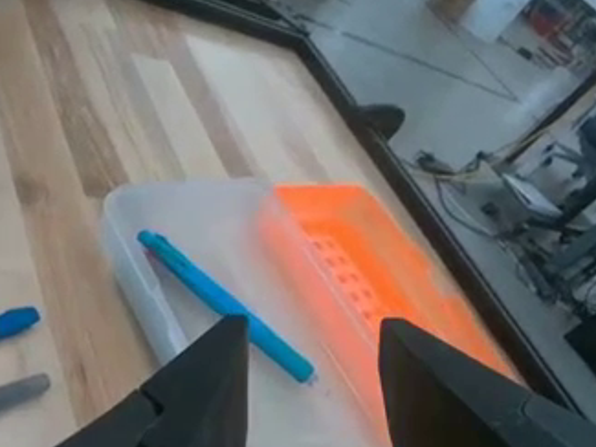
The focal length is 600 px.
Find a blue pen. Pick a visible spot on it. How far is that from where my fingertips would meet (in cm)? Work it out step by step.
Where the fingertips would meet: at (317, 338), depth ≈ 10.9 cm
Blue pen: at (204, 286), depth ≈ 35.7 cm
Forward = object depth - fingertip depth = 35.7 - 10.9 = 24.8 cm
Right of the fingertips ≈ -4.3 cm
Down from the fingertips ≈ 1.1 cm
Straight-line distance = √(forward² + right² + down²) = √(24.8² + (-4.3)² + 1.1²) = 25.2 cm
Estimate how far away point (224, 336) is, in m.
0.095
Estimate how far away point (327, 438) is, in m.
0.343
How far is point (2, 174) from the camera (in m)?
0.350
